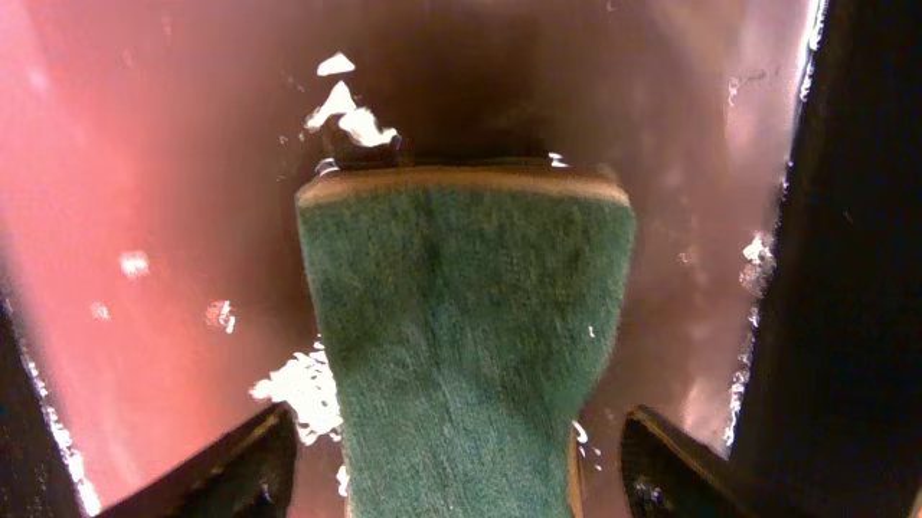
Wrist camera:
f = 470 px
Query: How far must the arm move sideways so the gripper is aligned with the green sponge at <466, 264>?
Result: 0.002 m right
